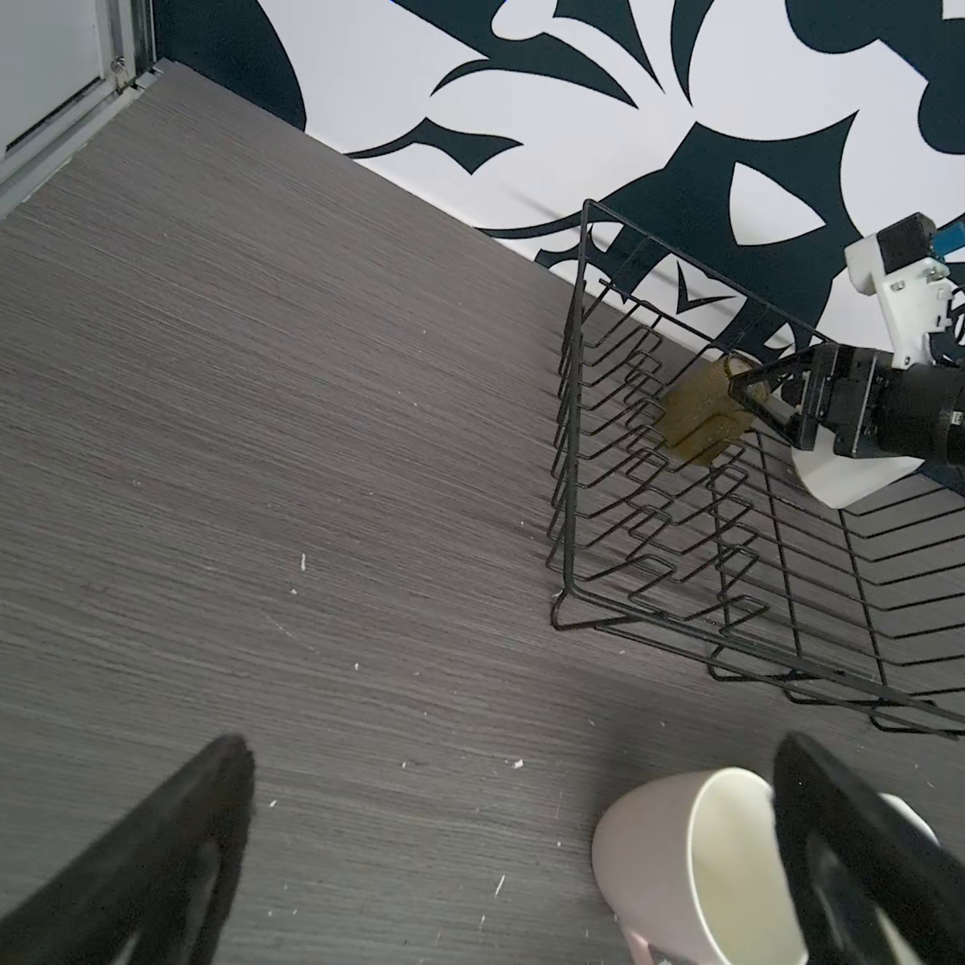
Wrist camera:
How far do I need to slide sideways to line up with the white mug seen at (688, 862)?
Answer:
3.4 in to the right
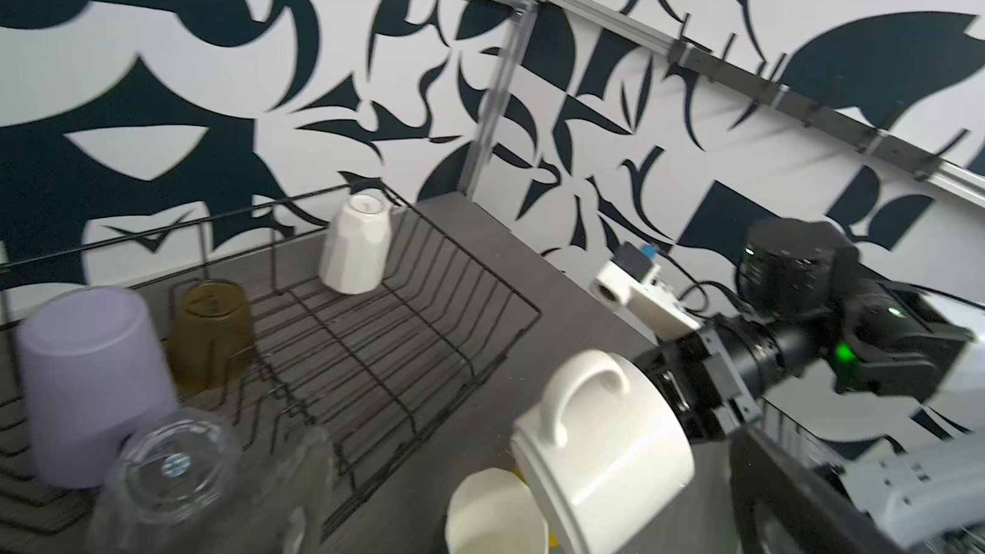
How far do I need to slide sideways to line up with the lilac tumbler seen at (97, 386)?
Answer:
11.6 in to the left
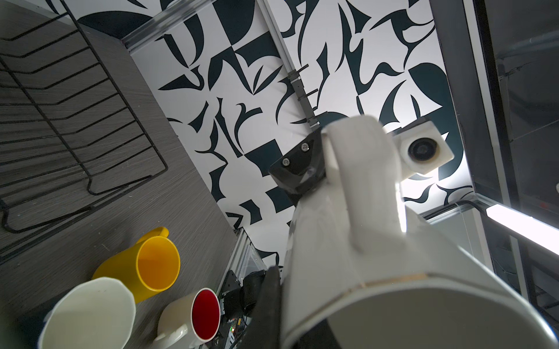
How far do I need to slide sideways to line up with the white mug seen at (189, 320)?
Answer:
6.7 in to the left
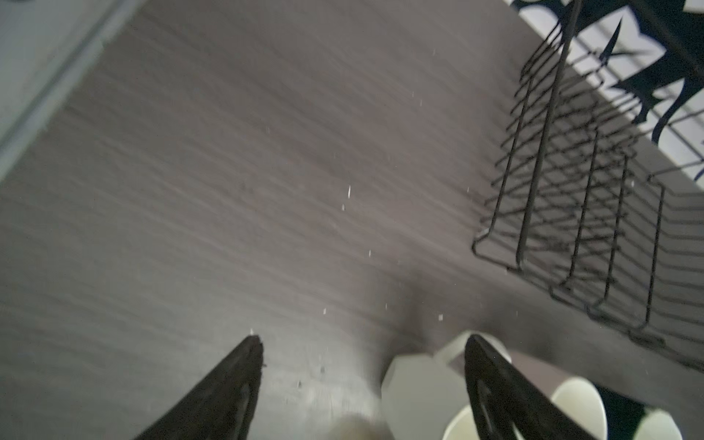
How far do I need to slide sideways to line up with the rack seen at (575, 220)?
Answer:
13.4 in to the right
